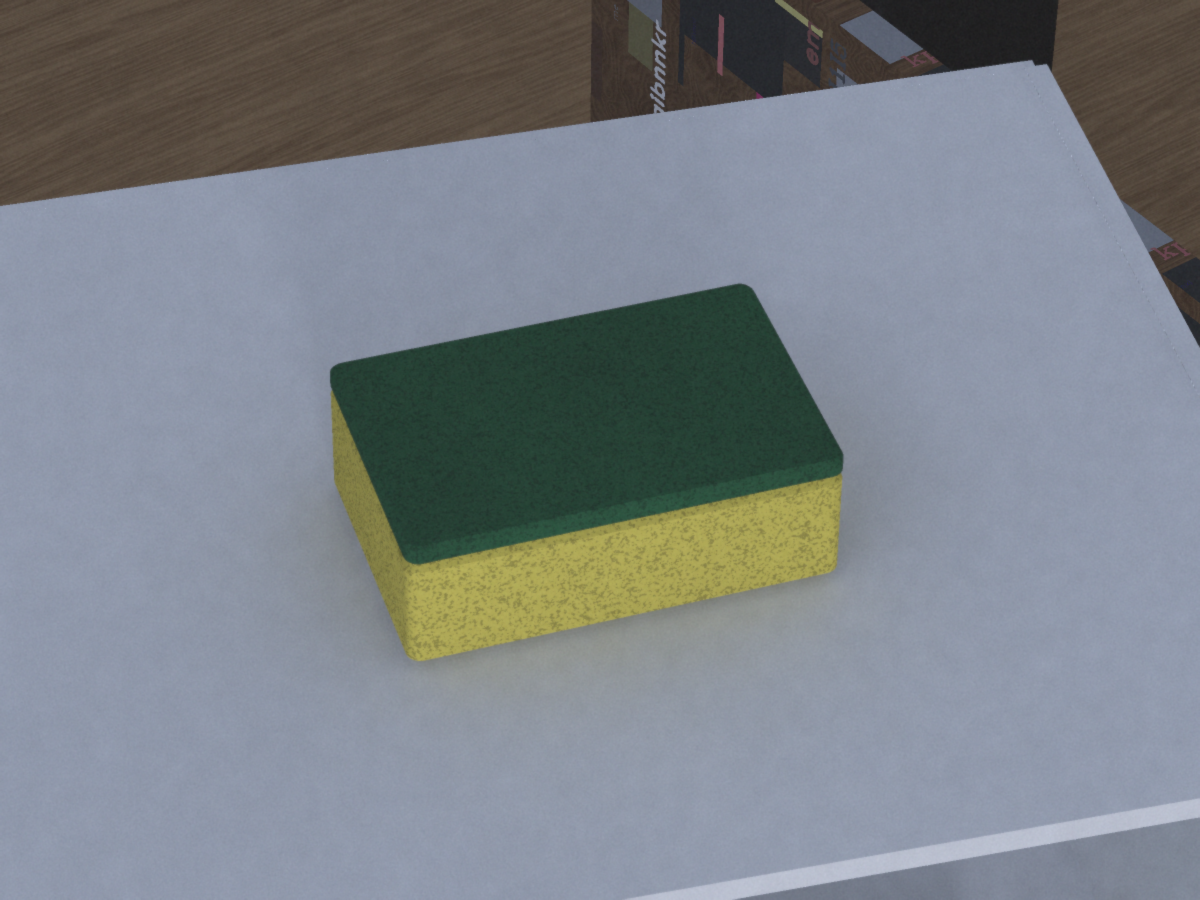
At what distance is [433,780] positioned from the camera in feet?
3.48

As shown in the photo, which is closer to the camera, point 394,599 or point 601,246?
point 394,599

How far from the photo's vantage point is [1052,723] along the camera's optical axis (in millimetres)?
1078

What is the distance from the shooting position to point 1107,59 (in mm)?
3942

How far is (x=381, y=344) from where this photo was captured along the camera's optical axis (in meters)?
1.18

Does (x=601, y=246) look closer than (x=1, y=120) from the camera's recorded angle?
Yes

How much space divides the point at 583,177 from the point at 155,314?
131 millimetres

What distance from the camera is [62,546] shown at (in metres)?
1.12

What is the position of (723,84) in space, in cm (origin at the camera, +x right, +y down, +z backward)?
(6.1, -18.0, -216.7)

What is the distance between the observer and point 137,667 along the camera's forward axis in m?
1.09

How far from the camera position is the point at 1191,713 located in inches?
42.55

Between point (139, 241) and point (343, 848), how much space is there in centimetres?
23.8

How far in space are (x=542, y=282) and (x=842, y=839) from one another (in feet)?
0.72

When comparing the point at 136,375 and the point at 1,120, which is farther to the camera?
the point at 1,120

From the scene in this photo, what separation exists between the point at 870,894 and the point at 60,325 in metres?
0.32

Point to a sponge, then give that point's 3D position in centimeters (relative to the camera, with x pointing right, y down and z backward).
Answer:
(584, 470), at (-0.4, 0.5, -108.6)

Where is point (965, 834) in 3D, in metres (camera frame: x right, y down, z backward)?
(0.087, 0.092, -1.049)

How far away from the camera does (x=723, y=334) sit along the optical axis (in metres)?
1.13
